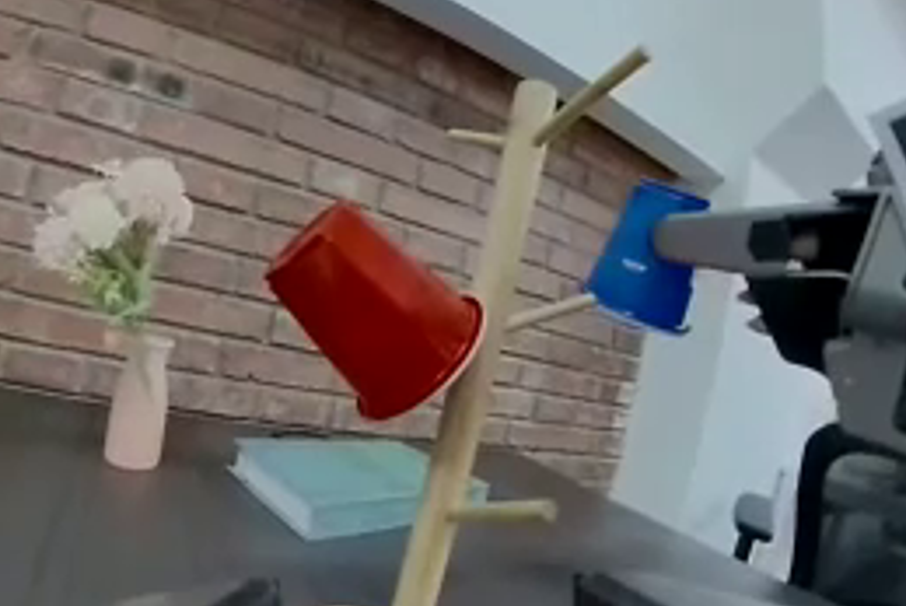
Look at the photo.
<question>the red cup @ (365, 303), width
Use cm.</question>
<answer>5.2 cm.</answer>
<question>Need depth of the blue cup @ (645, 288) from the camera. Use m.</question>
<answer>0.269 m.</answer>
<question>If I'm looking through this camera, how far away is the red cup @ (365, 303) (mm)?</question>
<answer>202 mm.</answer>
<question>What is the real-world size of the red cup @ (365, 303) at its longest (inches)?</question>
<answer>3.2 in.</answer>
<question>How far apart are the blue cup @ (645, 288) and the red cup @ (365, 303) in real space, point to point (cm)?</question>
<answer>15.7 cm.</answer>
